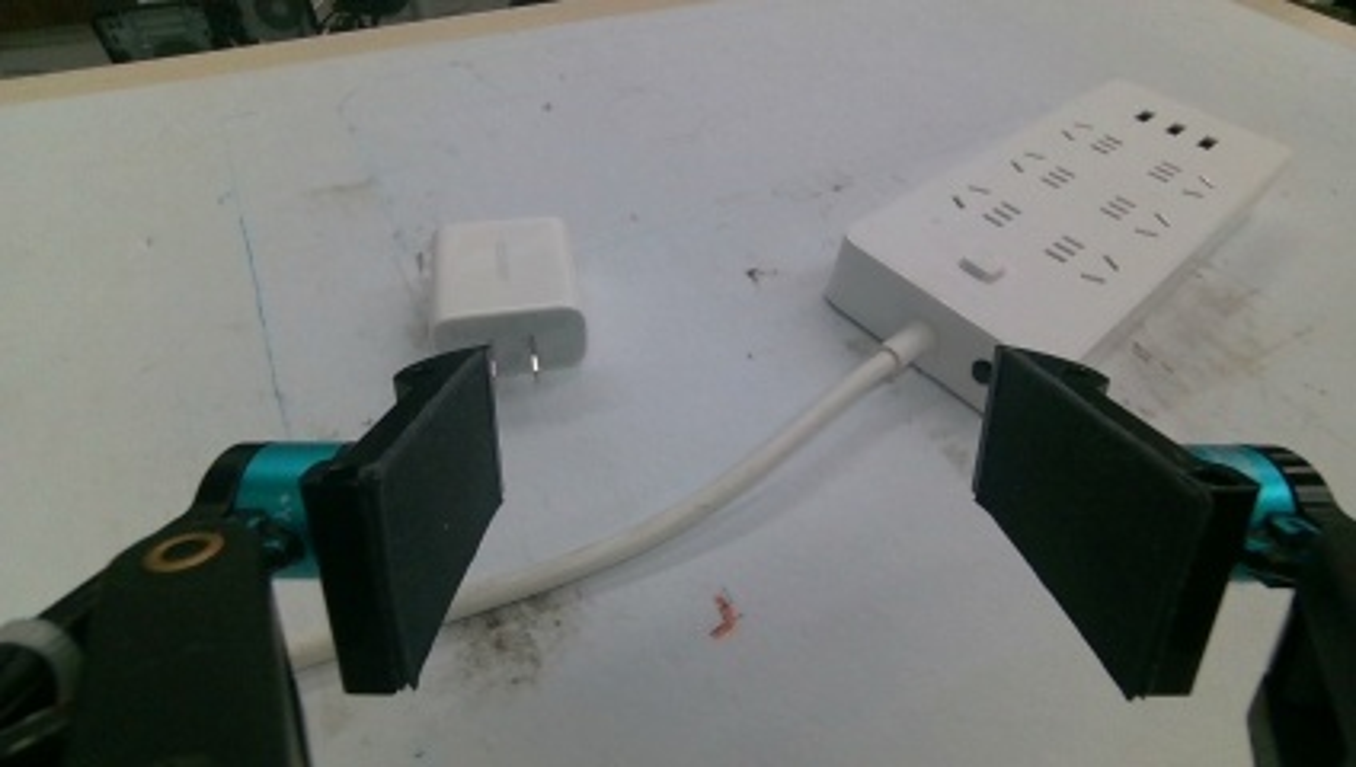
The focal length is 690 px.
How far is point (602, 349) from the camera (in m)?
0.232
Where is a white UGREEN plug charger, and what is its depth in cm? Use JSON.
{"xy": [506, 289], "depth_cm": 20.9}
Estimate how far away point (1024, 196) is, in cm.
26.1
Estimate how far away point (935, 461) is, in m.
0.208
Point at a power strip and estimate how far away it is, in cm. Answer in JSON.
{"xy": [1028, 254], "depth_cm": 23.5}
